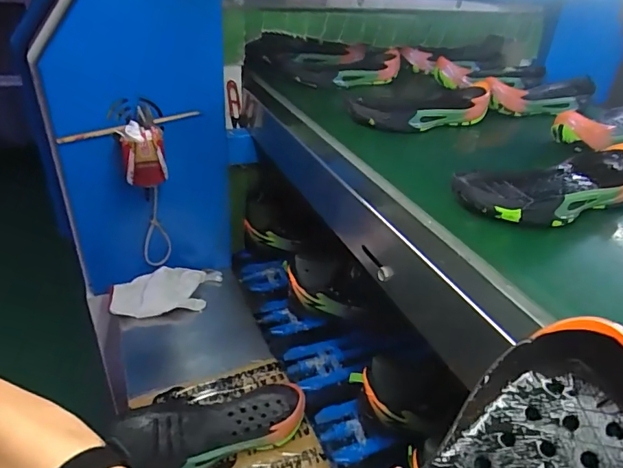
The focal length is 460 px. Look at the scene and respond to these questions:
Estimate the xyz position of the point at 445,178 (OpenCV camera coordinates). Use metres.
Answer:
(0.225, -0.093, 0.758)

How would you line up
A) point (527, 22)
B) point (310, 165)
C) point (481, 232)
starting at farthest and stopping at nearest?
1. point (527, 22)
2. point (310, 165)
3. point (481, 232)

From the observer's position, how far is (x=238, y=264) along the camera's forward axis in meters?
1.10

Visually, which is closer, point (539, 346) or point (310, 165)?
point (539, 346)

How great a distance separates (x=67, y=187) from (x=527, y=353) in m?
0.81

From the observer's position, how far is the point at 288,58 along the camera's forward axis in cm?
100.3

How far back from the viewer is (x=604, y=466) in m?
0.20

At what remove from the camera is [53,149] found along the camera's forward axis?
2.553ft

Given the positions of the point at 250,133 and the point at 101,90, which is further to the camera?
the point at 101,90

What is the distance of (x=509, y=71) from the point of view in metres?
0.99

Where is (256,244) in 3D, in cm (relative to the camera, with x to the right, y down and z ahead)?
(-13.0, 2.5, 108.2)

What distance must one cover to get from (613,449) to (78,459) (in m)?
0.31

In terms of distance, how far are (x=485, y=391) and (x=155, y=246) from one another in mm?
778

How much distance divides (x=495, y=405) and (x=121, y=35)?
1.06 metres

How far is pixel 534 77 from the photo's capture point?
3.053ft

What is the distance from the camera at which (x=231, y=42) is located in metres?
0.82

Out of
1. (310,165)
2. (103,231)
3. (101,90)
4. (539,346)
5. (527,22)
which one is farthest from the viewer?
(101,90)

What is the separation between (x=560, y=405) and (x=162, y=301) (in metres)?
0.76

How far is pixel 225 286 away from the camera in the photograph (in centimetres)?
97.7

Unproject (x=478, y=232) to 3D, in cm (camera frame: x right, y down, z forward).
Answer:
(18.5, -0.1, 50.1)

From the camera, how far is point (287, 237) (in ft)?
3.52

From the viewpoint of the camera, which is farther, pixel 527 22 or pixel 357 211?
pixel 527 22

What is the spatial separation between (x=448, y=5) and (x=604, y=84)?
1.964 feet
